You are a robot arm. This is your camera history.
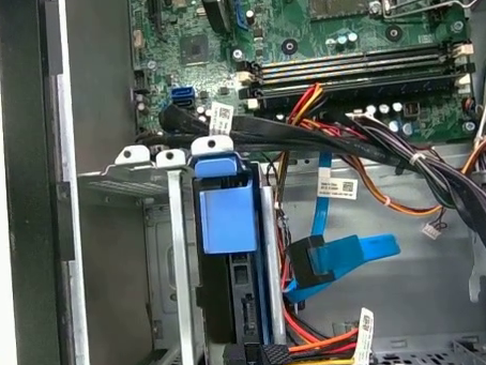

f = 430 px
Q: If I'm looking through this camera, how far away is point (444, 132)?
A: 306 millimetres
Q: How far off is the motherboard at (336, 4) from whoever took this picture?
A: 318 millimetres
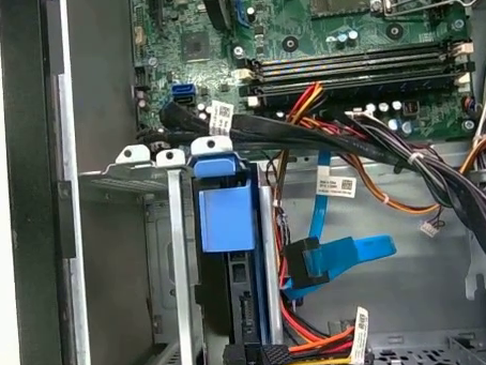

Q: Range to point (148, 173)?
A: 198 millimetres
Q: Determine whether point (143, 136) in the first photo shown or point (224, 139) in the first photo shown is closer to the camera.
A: point (224, 139) in the first photo shown
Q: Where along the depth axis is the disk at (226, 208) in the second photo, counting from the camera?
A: 176 millimetres
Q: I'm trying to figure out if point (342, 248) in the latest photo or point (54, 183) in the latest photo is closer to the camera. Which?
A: point (54, 183) in the latest photo
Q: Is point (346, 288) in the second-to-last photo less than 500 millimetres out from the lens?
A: yes
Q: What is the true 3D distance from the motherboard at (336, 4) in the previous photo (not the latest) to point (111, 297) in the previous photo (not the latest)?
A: 255 millimetres
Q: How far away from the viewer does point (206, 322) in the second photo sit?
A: 177 millimetres
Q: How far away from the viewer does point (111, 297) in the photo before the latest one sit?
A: 239 millimetres
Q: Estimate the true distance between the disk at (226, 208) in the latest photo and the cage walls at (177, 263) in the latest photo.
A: 31 millimetres
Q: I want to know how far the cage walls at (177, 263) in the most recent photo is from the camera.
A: 178 millimetres
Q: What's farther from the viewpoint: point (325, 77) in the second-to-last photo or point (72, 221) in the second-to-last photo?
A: point (325, 77) in the second-to-last photo
